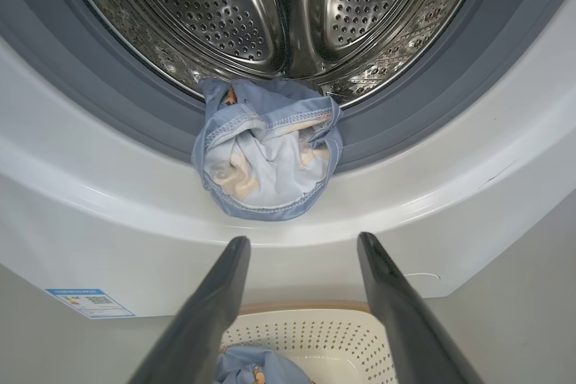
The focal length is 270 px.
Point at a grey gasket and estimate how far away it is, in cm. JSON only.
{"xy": [140, 116], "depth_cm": 16.8}
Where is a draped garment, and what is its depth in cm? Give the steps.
Pixel: (267, 161)
Opposite edges: (195, 142), (340, 157)
Apparent span = √((340 − 195)² + (157 − 142)²) = 146 px
Actual span ≈ 10.1 cm
Distance from the camera = focal length × actual span ÷ apparent span = 270 × 10.1 ÷ 146 = 18.7 cm
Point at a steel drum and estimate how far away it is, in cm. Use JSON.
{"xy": [267, 33], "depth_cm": 43.1}
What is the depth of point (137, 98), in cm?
16.9
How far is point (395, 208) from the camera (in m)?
0.255
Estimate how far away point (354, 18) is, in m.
0.430
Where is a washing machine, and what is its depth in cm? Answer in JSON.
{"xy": [67, 222], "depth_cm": 20.3}
